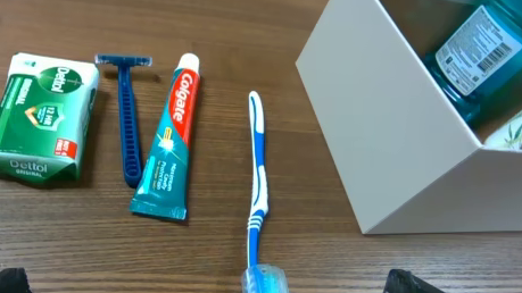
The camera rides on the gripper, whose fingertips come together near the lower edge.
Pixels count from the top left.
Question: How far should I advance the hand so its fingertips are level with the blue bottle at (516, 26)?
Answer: approx. 236 millimeters

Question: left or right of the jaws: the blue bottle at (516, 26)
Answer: right

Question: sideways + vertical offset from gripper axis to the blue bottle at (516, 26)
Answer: 246 millimeters to the right / 37 millimeters up

